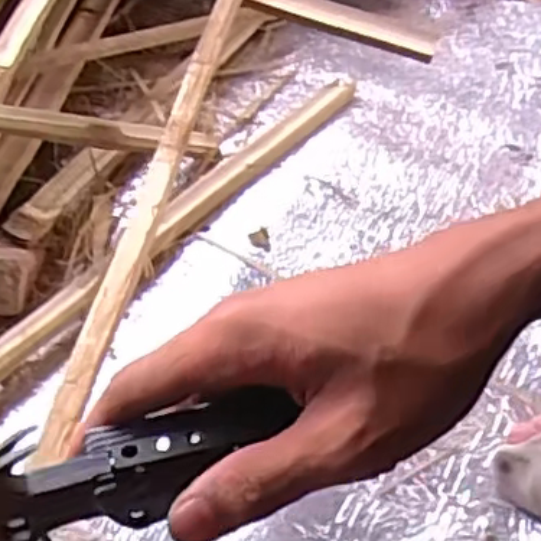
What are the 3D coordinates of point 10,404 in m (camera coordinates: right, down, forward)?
(-0.177, 0.092, 0.579)

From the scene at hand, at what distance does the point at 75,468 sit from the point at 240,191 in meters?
0.411

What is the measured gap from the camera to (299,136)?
0.687 meters

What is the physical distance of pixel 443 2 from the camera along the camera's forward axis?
78.1 centimetres

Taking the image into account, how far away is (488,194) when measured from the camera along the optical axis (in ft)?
2.178

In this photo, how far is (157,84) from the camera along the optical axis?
73.1 cm

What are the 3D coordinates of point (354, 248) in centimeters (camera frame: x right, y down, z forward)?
(6.1, -1.6, 63.2)

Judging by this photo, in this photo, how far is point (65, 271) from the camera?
0.644 meters

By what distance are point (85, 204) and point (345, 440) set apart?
468 mm

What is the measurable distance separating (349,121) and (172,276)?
0.200 metres

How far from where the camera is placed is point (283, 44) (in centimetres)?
77.0

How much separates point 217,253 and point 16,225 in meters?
0.152

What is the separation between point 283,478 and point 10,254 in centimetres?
41.9

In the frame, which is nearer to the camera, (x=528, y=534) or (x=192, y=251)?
(x=528, y=534)

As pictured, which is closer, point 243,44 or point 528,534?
point 528,534

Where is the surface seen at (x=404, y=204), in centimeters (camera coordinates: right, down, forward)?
(10.0, -5.0, 65.3)

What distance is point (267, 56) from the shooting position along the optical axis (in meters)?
0.766

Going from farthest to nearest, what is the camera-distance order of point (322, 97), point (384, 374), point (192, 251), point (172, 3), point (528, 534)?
1. point (172, 3)
2. point (322, 97)
3. point (192, 251)
4. point (528, 534)
5. point (384, 374)

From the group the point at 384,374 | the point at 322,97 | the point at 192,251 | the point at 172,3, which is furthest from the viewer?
the point at 172,3

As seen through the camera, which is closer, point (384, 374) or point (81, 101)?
point (384, 374)

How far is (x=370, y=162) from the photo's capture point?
0.677 metres

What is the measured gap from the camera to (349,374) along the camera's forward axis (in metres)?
0.264

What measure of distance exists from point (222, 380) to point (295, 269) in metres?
0.350
